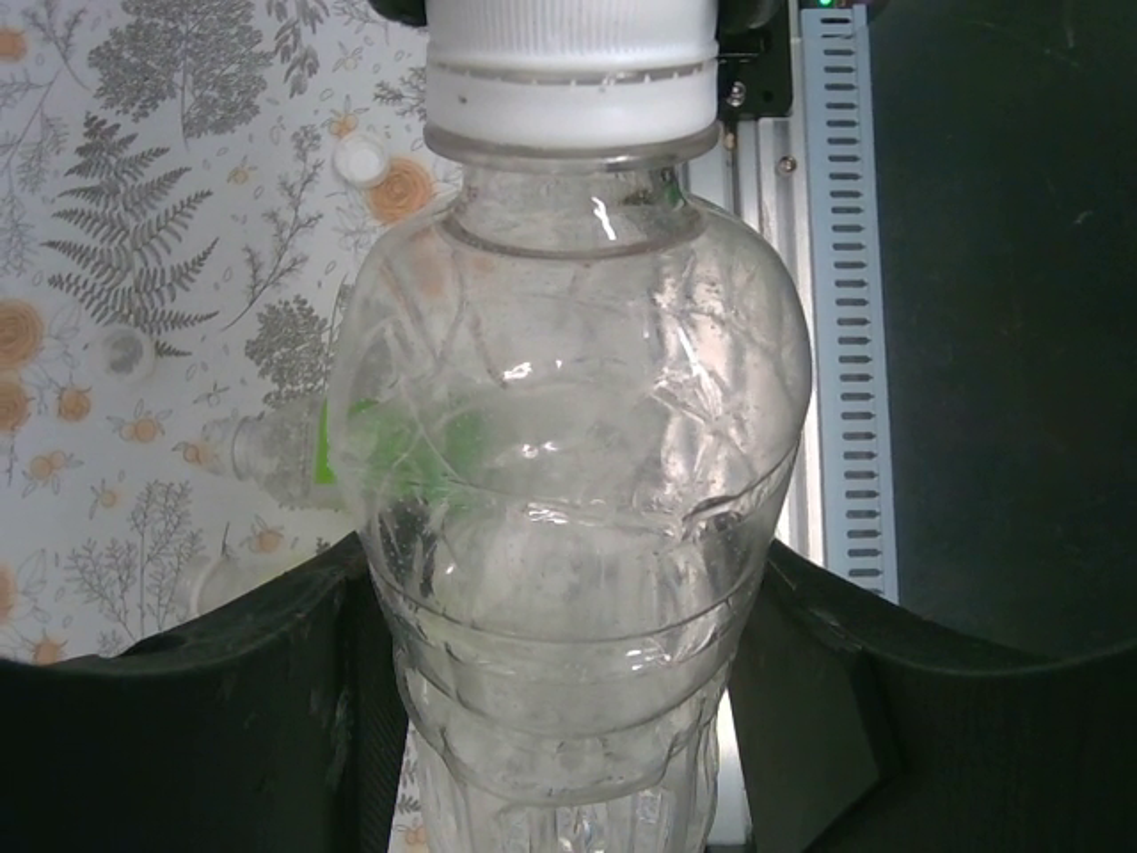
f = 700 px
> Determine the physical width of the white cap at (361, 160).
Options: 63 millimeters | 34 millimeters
34 millimeters
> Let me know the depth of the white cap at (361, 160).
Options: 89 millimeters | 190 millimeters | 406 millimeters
406 millimeters
